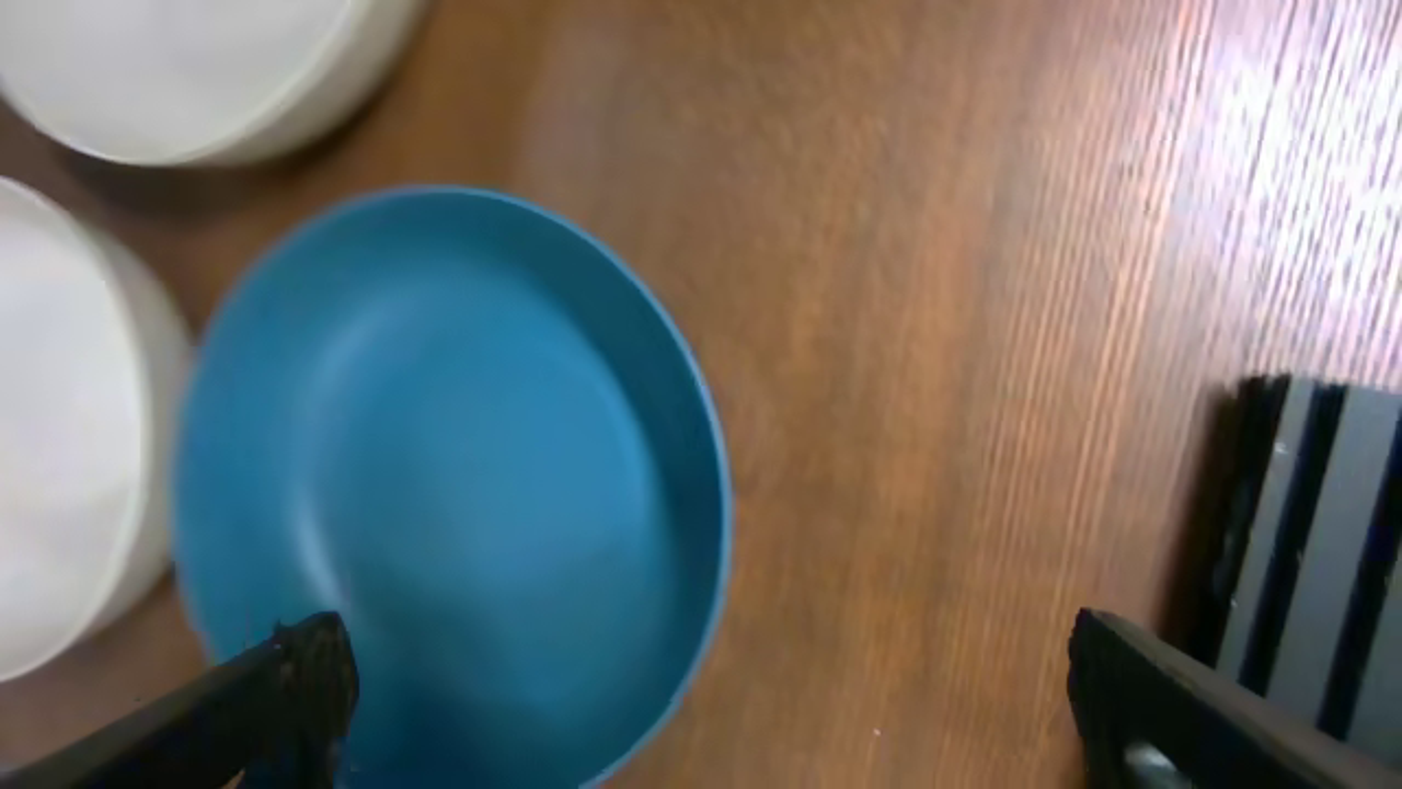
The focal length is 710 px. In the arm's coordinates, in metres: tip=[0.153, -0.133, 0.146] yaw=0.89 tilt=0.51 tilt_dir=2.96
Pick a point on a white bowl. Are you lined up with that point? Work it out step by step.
White bowl: at (163, 84)
Where the gripper would land: (813, 500)
Offset right in the picture ≈ -0.277 m
Offset up in the picture ≈ 0.168 m
Picture right, in the arm's axes = (cos(yaw), sin(yaw)) = (cos(0.89), sin(0.89)) = (0.629, 0.777)
Picture up, in the arm's axes = (-sin(yaw), cos(yaw)) = (-0.777, 0.629)
Move = offset right * picture right + offset up * picture up = -0.277 * (0.629, 0.777) + 0.168 * (-0.777, 0.629) = (-0.305, -0.110) m
New position = tip + move = (0.153, -0.133) + (-0.305, -0.110) = (-0.152, -0.243) m
Distance to move = sqrt((-0.305)^2 + (-0.110)^2) = 0.324 m
Lined up (within 0.02 m)? 0.324 >= 0.02, so no
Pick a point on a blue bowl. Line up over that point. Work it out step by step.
Blue bowl: at (450, 467)
Where the gripper would land: (813, 500)
Offset right in the picture ≈ -0.138 m
Offset up in the picture ≈ 0.008 m
Picture right, in the arm's axes = (cos(yaw), sin(yaw)) = (cos(0.89), sin(0.89)) = (0.629, 0.777)
Picture up, in the arm's axes = (-sin(yaw), cos(yaw)) = (-0.777, 0.629)
Move = offset right * picture right + offset up * picture up = -0.138 * (0.629, 0.777) + 0.008 * (-0.777, 0.629) = (-0.093, -0.102) m
New position = tip + move = (0.153, -0.133) + (-0.093, -0.102) = (0.060, -0.235) m
Distance to move = sqrt((-0.093)^2 + (-0.102)^2) = 0.138 m
Lined up before the move (within 0.02 m)? 0.138 >= 0.02, so no
